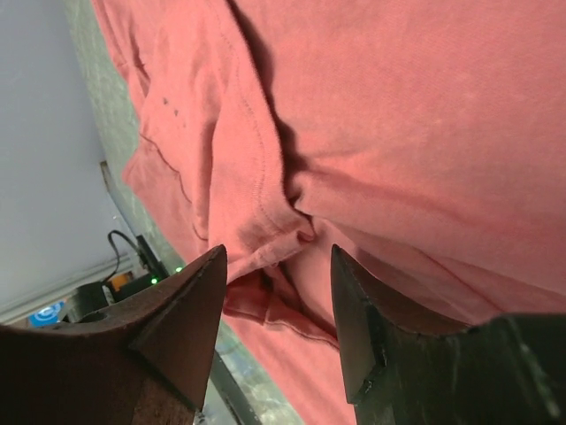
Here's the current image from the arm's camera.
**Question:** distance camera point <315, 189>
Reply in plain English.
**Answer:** About 13.7 centimeters.

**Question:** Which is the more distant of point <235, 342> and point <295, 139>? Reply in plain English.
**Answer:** It would be point <235, 342>.

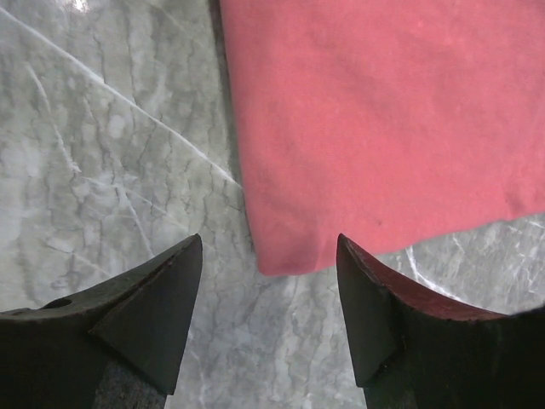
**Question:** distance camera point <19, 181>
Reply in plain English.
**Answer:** About 14.4 centimeters.

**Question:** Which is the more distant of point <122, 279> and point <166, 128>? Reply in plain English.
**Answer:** It would be point <166, 128>.

